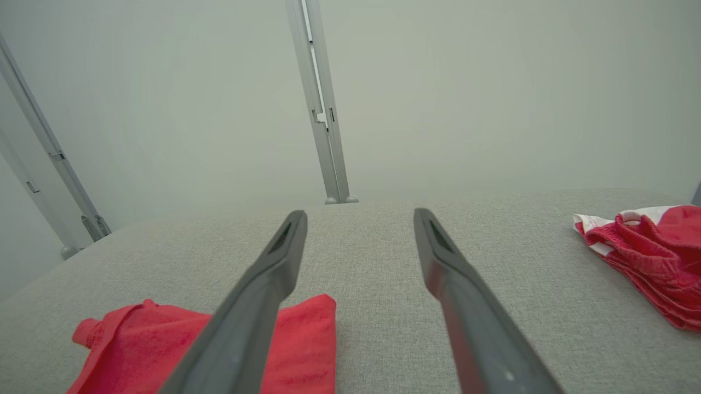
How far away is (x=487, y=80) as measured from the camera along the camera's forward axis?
2.049 ft

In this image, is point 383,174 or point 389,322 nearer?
point 389,322

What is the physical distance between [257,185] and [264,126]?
194 mm

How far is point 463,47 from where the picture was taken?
0.605m

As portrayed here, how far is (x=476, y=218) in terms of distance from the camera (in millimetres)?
385

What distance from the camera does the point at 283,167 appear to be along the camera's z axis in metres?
0.822

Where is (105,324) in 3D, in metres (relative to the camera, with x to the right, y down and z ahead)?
(-0.190, 0.100, 0.203)

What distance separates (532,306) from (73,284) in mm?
601

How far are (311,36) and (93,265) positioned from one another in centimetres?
63.9

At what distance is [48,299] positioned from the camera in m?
0.364

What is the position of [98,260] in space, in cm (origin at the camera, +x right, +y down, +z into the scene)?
(-43.3, 11.0, 45.0)

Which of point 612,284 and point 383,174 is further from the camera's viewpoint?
point 383,174

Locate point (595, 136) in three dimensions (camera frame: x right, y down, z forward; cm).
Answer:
(58.5, -14.3, 63.0)

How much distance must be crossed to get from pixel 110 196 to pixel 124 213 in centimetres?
7.8

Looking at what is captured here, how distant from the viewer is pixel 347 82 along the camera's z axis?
2.252ft

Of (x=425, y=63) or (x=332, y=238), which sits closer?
(x=332, y=238)

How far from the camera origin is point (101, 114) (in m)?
0.858

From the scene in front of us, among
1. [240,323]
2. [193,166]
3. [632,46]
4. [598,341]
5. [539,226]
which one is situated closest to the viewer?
[240,323]

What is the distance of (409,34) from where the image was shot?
0.614 m

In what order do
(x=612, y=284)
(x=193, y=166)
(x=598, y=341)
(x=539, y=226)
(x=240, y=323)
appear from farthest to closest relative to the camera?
(x=193, y=166)
(x=539, y=226)
(x=612, y=284)
(x=598, y=341)
(x=240, y=323)

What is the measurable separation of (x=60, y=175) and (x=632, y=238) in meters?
1.550

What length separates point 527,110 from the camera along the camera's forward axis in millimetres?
636

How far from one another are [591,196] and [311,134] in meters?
0.623
